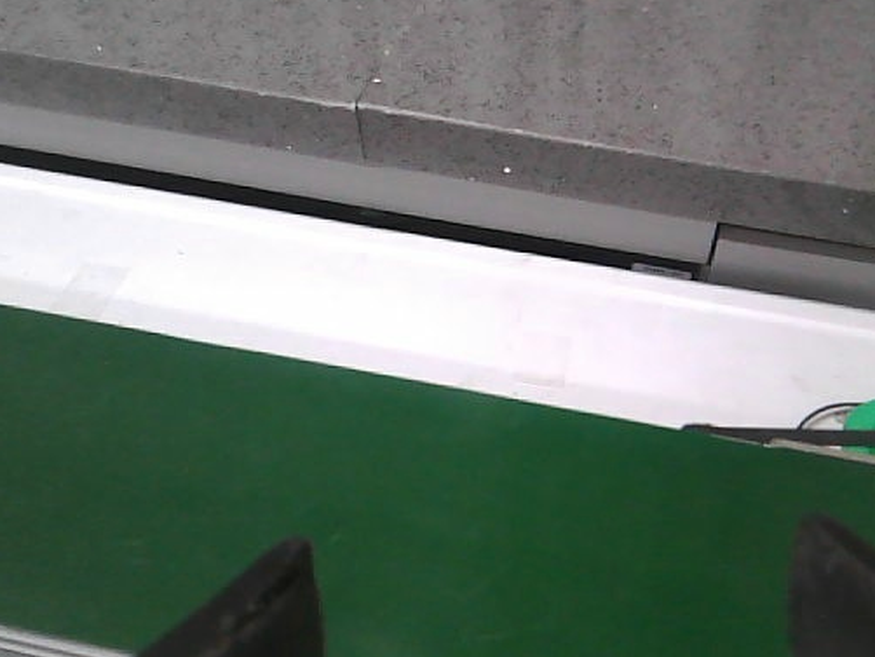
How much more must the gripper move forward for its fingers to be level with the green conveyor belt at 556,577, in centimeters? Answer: 18.7 centimeters
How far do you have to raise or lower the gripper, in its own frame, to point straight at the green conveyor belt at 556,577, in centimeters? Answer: down by 12.8 centimeters
